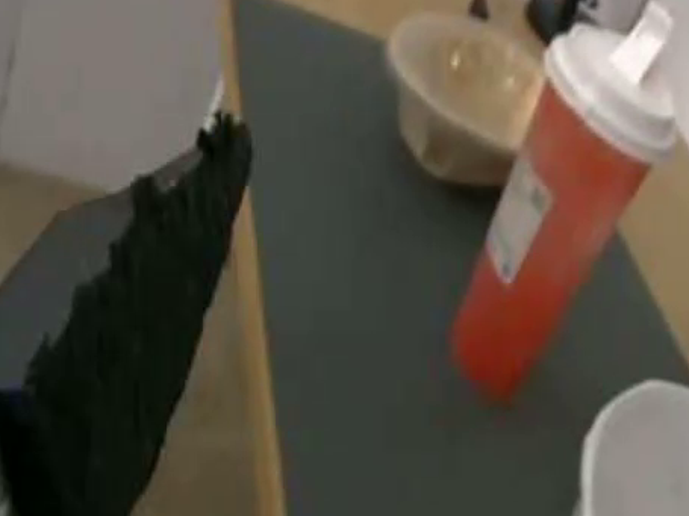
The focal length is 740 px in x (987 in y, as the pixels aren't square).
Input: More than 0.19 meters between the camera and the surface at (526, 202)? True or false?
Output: True
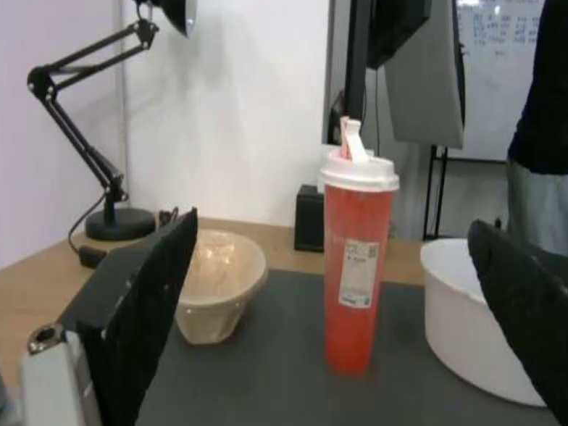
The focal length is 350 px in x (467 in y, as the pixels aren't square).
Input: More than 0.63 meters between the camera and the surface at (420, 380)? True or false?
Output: False
